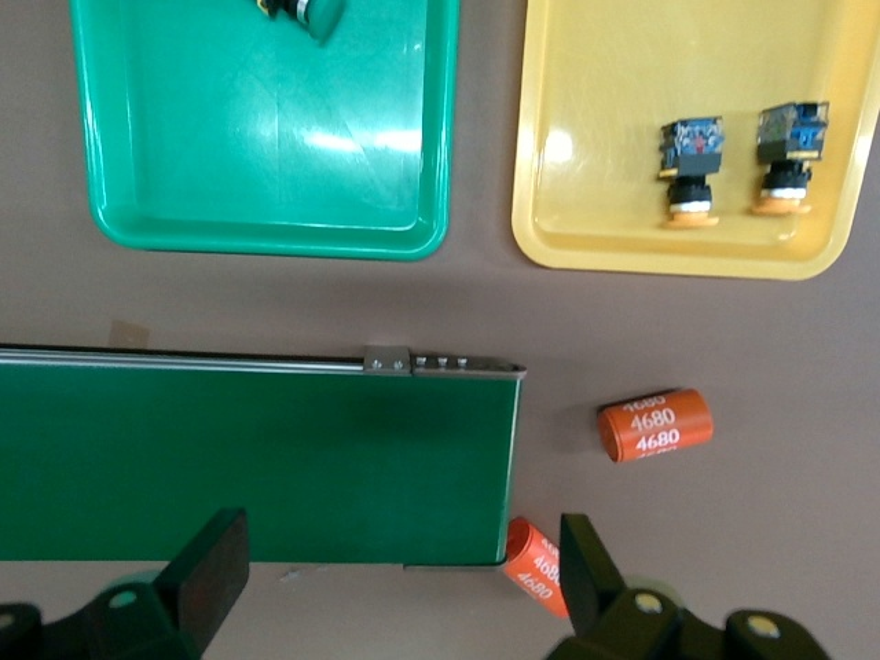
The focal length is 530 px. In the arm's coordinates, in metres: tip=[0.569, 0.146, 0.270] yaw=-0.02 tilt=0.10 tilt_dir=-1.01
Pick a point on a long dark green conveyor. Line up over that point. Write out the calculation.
Long dark green conveyor: at (260, 454)
Going straight down, the gripper lands at: (407, 338)
Error right in the image: about -0.105 m
Error up in the image: about -0.066 m
Image right, in the arm's axes = (cos(yaw), sin(yaw)) = (cos(-0.02), sin(-0.02)) = (1.000, -0.020)
Image up, in the arm's axes = (-sin(yaw), cos(yaw)) = (0.020, 1.000)
Move = error right * image right + error up * image up = -0.105 * (1.000, -0.020) + (-0.066) * (0.020, 1.000) = (-0.106, -0.064) m
Target = tip + move = (0.569, 0.146) + (-0.106, -0.064) = (0.463, 0.082) m
Length of the move = sqrt((-0.106)^2 + (-0.064)^2) = 0.124 m
Already lined up (within 0.02 m)? 0.124 >= 0.02, so no
